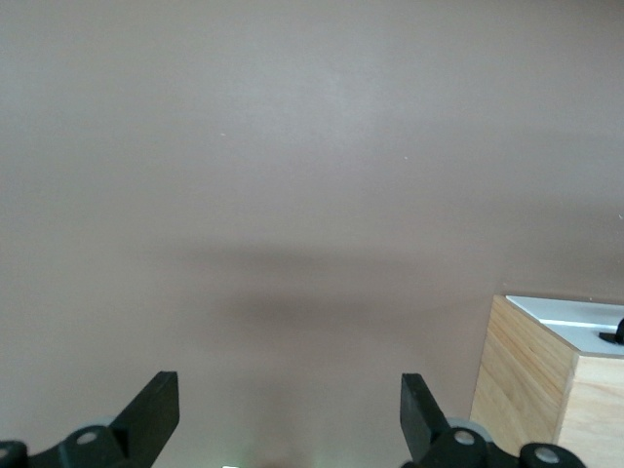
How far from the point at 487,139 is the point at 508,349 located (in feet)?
0.965

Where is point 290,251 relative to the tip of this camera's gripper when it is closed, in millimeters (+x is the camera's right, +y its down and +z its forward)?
(-26, -44, 380)

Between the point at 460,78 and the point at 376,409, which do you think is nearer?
the point at 460,78

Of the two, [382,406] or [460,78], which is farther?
[382,406]

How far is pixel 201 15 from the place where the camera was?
46.9cm

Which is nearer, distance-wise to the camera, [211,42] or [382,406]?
[211,42]

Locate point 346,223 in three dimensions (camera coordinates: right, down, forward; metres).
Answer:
(0.045, -0.020, 0.536)

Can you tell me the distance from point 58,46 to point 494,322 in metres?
0.709

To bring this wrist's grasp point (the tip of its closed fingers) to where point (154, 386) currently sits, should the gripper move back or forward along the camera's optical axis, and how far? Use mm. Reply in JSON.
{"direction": "back", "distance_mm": 28}

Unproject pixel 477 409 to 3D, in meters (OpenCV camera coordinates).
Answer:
(0.257, 0.271, 0.594)

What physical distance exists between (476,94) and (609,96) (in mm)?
184

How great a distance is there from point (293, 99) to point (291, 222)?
0.164 meters

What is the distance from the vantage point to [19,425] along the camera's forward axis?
1.980ft

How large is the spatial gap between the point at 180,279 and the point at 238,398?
214 mm

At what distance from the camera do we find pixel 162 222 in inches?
20.91

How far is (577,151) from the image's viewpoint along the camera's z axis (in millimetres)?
519

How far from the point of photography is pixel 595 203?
537mm

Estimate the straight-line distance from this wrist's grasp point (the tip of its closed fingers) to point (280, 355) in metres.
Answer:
0.438

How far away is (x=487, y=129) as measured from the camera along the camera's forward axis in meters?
0.507

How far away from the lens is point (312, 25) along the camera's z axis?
0.474 meters

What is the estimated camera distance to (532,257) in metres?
0.555

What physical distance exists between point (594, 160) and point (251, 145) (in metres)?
0.476

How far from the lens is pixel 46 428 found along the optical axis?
606 millimetres

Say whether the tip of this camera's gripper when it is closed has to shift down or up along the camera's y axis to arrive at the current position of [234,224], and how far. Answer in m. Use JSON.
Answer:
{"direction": "up", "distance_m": 0.081}

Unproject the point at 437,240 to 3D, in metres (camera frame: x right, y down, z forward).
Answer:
(0.176, 0.003, 0.545)
